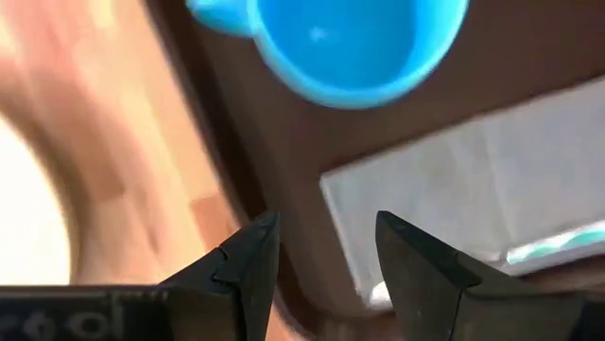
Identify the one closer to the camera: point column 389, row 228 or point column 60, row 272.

Point column 389, row 228.

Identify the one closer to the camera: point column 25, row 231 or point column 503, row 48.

Point column 503, row 48.

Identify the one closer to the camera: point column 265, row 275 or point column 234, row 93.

Point column 265, row 275.

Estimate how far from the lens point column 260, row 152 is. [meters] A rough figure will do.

0.23 m.

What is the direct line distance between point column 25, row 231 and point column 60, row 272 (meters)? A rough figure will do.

0.05 m.

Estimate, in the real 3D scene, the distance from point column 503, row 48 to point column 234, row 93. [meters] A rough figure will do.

0.19 m.

